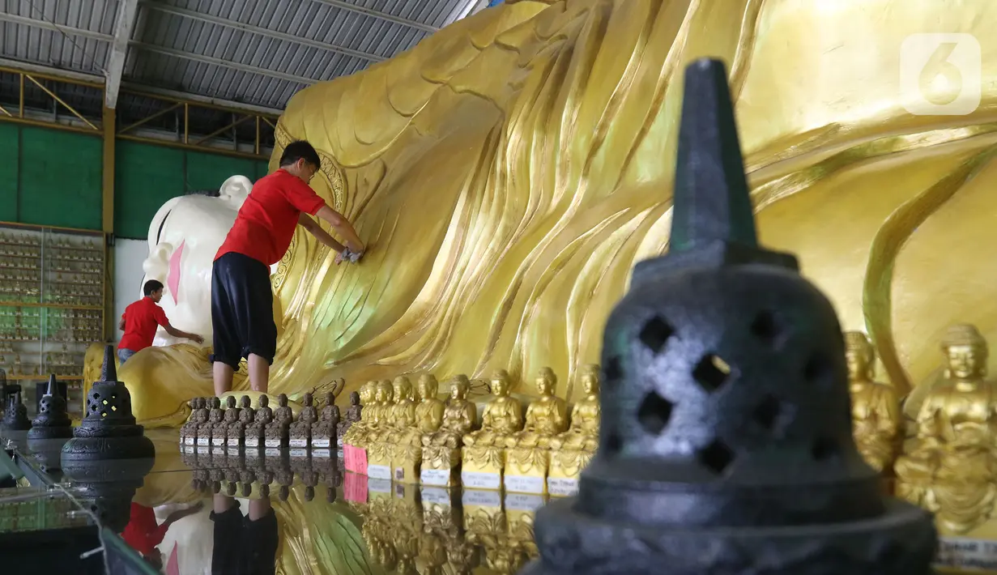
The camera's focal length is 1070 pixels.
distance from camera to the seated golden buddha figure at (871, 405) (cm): 269
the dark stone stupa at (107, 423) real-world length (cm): 48
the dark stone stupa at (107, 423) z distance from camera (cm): 442
